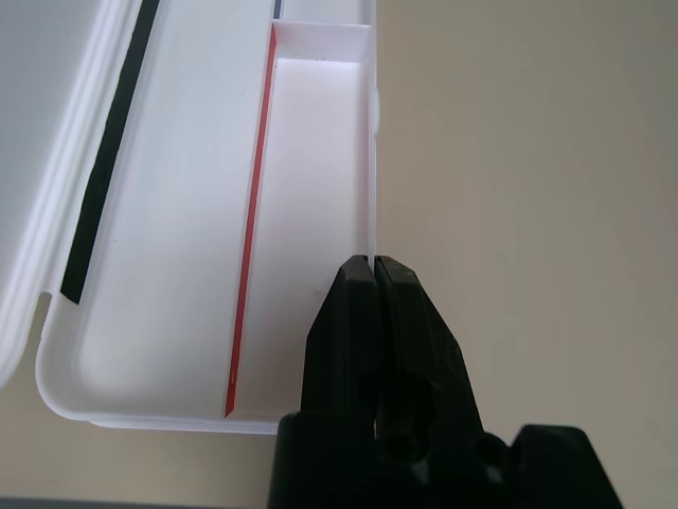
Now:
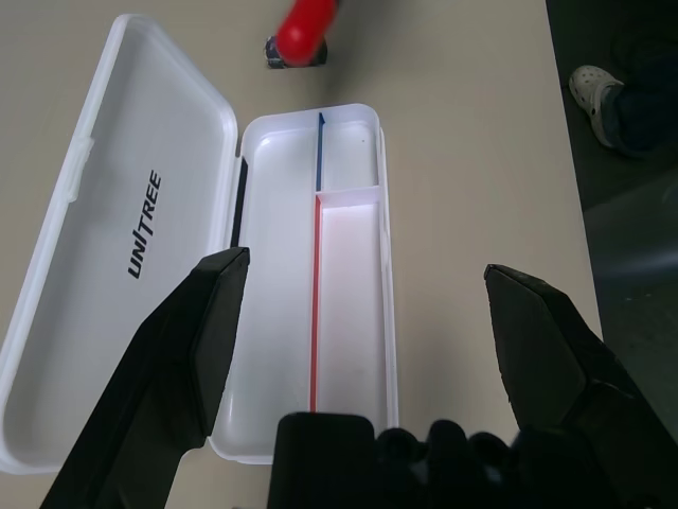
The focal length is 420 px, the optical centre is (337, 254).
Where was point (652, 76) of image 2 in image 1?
out of view
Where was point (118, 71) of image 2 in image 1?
out of view
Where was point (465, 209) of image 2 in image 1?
[554, 140]
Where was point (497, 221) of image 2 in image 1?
[600, 162]
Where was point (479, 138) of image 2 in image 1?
[580, 42]
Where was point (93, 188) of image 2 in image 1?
out of view
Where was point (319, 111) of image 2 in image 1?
out of view
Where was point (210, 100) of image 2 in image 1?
out of view
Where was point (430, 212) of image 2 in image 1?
[502, 140]
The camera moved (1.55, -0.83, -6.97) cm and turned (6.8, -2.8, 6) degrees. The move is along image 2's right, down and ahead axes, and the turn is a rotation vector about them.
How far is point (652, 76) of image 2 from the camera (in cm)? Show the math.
Match in image 1: out of view, so can't triangulate
Depth: about 100.4 cm
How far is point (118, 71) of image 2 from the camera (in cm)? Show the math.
Match in image 1: out of view, so can't triangulate
Depth: about 18.7 cm
